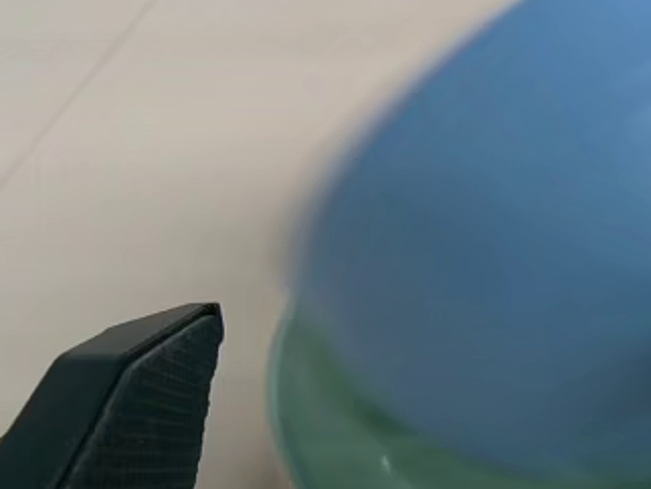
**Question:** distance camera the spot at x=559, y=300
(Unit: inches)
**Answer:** 3.7 in from the camera.

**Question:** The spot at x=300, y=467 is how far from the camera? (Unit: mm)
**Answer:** Depth: 188 mm.

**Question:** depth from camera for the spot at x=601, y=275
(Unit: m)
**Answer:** Roughly 0.092 m from the viewpoint.

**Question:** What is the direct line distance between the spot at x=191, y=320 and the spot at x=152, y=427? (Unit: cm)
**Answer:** I'd say 1.9 cm.

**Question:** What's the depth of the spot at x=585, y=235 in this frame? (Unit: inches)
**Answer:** About 3.6 in.

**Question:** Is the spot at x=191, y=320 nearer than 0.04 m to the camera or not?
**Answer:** Nope.

